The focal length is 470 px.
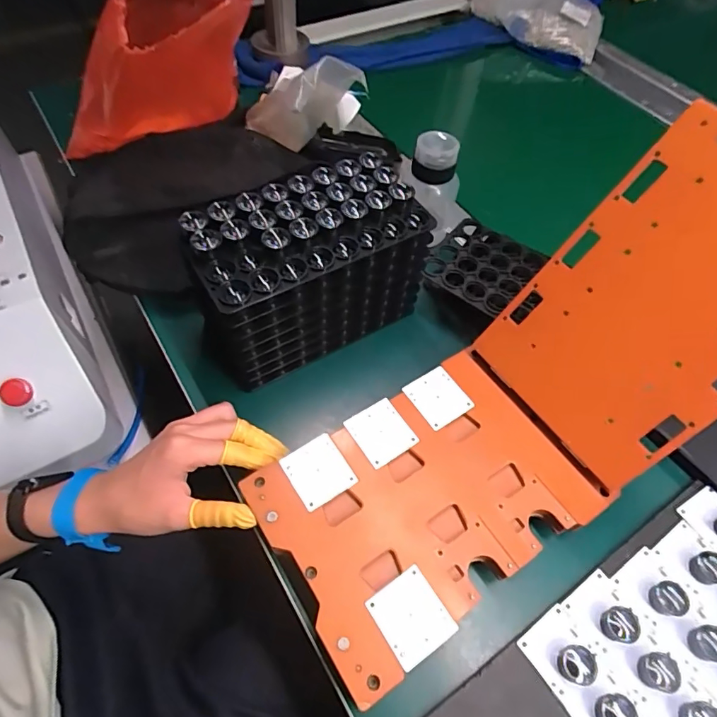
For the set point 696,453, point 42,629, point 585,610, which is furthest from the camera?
point 42,629

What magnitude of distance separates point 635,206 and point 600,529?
25.1cm

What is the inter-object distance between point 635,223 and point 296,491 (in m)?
0.317

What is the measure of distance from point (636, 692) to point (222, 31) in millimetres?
718

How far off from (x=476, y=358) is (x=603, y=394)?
0.106m

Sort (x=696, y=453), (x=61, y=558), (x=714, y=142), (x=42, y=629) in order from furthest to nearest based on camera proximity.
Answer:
(x=61, y=558) → (x=42, y=629) → (x=696, y=453) → (x=714, y=142)

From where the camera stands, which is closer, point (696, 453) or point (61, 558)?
point (696, 453)

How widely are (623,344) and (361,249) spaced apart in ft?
0.689

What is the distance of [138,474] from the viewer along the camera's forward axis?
357mm

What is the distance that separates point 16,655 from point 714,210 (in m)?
0.660

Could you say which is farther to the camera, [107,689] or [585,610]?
[107,689]

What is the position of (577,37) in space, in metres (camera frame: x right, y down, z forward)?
(0.361, -0.529, 0.777)

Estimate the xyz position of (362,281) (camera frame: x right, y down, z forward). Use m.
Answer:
(0.003, -0.067, 0.406)

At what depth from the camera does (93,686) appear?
1.450 feet

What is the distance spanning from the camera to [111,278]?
476 mm

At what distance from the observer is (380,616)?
0.315 m

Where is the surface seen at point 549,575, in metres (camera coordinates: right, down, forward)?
(0.146, 0.166, 0.359)

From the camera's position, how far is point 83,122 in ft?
1.714

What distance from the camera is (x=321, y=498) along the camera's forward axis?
357 millimetres

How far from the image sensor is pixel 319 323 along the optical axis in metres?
0.420

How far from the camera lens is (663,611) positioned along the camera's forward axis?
0.344m

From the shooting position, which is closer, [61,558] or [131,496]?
[131,496]

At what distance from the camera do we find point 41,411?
0.520m
